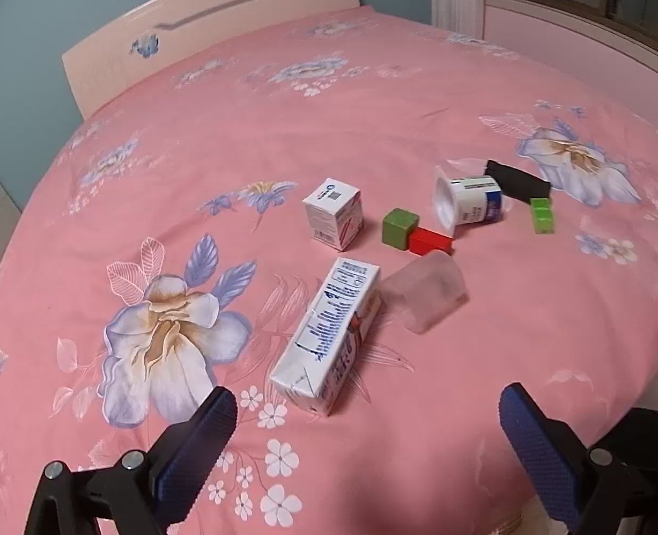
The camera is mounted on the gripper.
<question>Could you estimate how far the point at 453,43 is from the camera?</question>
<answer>Approximately 33.3 in.</answer>
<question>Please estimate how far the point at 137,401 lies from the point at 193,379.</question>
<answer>Estimated: 3.2 in.</answer>
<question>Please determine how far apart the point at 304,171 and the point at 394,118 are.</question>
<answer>7.8 in or so.</answer>
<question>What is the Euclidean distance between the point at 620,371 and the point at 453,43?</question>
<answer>They're about 42.3 in apart.</answer>
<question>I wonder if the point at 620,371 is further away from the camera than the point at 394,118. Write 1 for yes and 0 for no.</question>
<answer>0</answer>
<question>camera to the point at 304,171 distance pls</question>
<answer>17.6 in.</answer>
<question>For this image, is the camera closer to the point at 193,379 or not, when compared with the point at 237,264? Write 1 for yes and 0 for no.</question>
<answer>1</answer>
